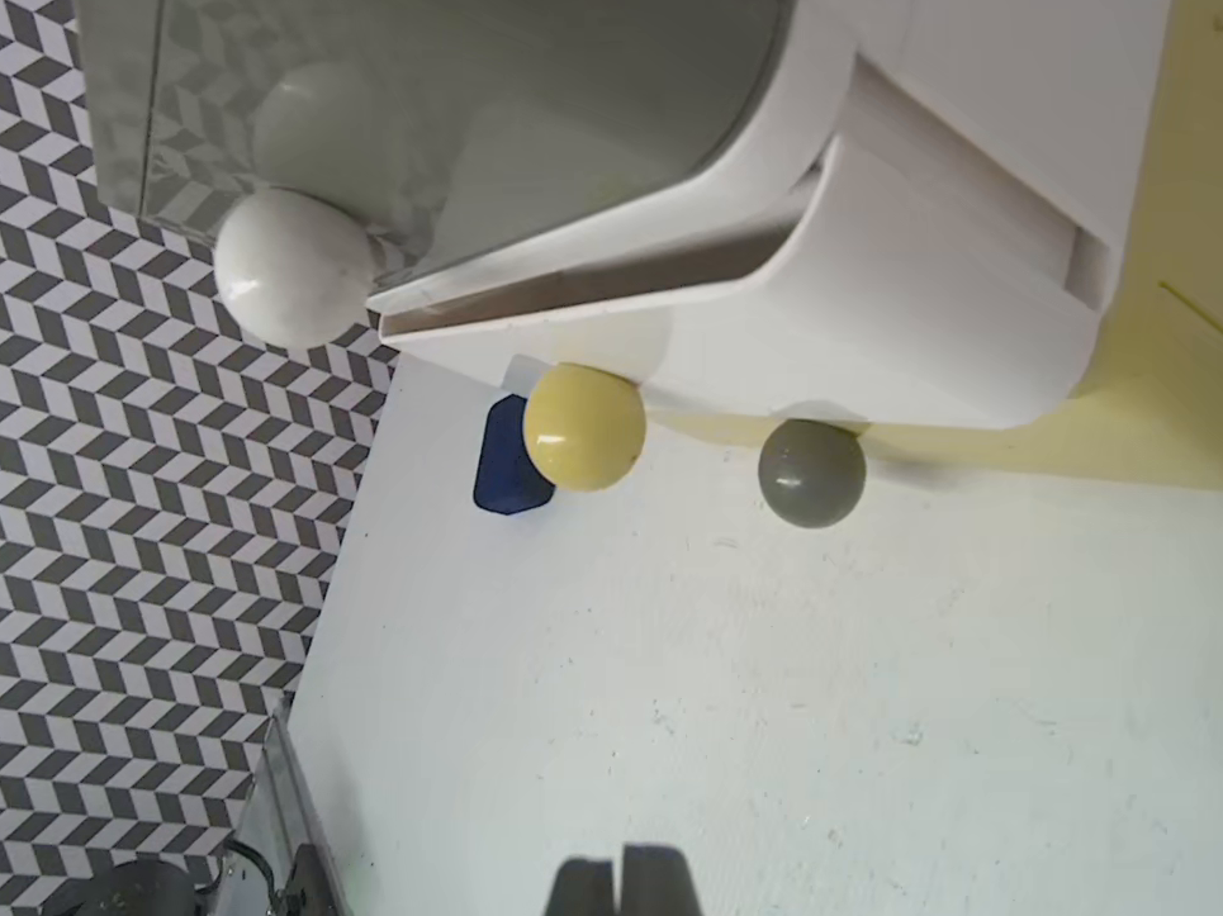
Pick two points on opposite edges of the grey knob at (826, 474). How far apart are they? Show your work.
True size ≈ 2.5 cm
Opposite edges: (758, 474), (866, 474)
Size in pixels = 866 - 758 = 108 px
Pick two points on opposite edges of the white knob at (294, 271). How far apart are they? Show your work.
True size ≈ 2.8 cm
Opposite edges: (212, 248), (371, 294)
Size in pixels = √((371 - 212)² + (294 - 248)²) = 166 px
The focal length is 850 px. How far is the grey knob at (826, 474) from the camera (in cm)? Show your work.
Depth = focal length · true size / size in pixels = 850 · 2.5 / 108 = 19.7 cm
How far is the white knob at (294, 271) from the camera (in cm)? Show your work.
Depth = focal length · true size / size in pixels = 850 · 2.8 / 166 = 14.3 cm
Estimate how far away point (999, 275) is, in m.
0.109
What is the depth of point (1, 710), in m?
0.657
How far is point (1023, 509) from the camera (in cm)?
20.3
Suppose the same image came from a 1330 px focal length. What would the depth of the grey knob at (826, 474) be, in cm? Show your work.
Depth = focal length · true size / size in pixels = 1330 · 2.5 / 108 = 30.8 cm
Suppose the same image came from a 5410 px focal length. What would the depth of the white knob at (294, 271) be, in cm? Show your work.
Depth = focal length · true size / size in pixels = 5410 · 2.8 / 166 = 91.3 cm
